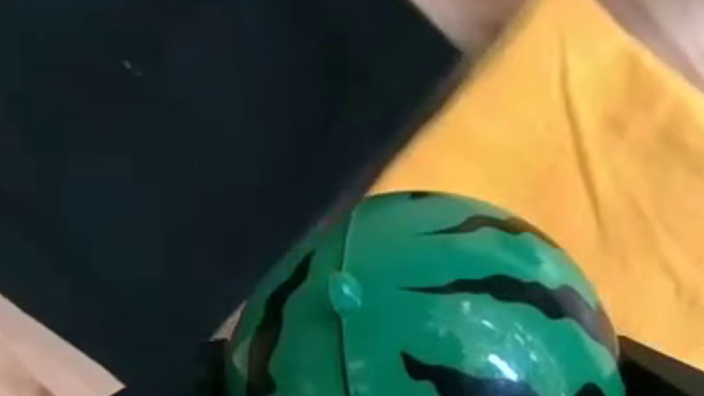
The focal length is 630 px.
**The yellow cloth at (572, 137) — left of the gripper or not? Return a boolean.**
false

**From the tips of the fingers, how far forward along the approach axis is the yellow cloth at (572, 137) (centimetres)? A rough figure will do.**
7 cm

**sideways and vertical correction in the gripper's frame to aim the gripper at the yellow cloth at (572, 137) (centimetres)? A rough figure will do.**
right by 4 cm, up by 3 cm

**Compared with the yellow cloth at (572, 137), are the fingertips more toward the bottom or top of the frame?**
bottom

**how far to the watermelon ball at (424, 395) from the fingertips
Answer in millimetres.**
34 mm

